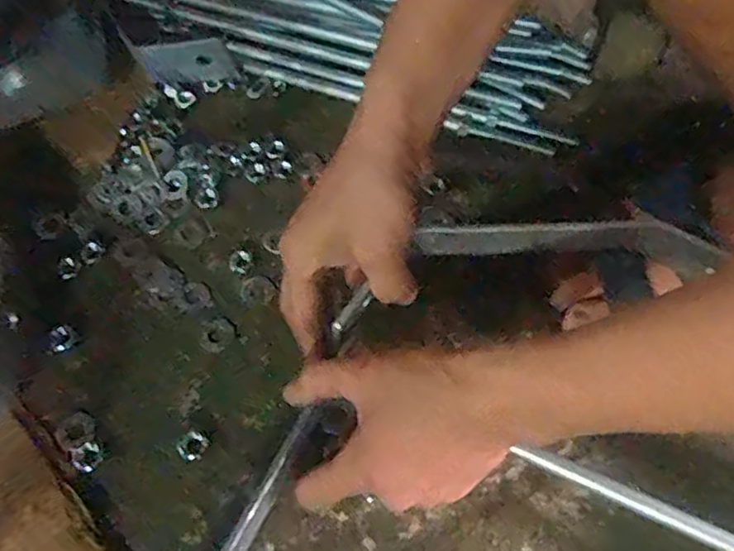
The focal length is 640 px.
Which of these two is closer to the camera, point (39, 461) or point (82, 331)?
point (39, 461)

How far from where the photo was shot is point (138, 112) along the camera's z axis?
22.09 inches

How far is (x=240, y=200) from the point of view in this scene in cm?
52.9

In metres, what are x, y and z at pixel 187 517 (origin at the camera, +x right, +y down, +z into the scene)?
(-0.114, 0.154, 0.408)

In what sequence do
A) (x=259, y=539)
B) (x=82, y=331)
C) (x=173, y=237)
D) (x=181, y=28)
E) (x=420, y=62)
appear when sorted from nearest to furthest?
1. (x=420, y=62)
2. (x=259, y=539)
3. (x=82, y=331)
4. (x=173, y=237)
5. (x=181, y=28)

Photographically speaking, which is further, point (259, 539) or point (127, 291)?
point (127, 291)

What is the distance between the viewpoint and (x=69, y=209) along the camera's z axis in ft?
1.67

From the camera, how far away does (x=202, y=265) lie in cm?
50.1

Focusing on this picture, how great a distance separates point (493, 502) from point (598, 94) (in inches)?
14.99

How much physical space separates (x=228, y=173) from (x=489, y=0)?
265 mm

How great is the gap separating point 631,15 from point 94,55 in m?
0.48

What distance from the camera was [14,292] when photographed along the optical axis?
1.497 ft

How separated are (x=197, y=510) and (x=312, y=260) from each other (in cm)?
17.9

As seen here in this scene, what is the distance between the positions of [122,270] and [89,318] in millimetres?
45

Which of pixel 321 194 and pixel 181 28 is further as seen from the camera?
pixel 181 28

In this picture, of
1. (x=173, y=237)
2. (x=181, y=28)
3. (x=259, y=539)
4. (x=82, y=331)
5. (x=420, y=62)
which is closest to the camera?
(x=420, y=62)

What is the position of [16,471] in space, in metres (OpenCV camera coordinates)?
(-0.216, 0.121, 0.395)

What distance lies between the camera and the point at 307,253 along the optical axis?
383mm

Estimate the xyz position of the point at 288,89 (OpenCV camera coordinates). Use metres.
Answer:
(-0.073, -0.174, 0.601)

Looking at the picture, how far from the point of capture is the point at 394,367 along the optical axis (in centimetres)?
35.7

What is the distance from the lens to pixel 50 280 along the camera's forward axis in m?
0.47

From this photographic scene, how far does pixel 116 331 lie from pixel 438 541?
0.886ft

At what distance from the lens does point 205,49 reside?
579mm
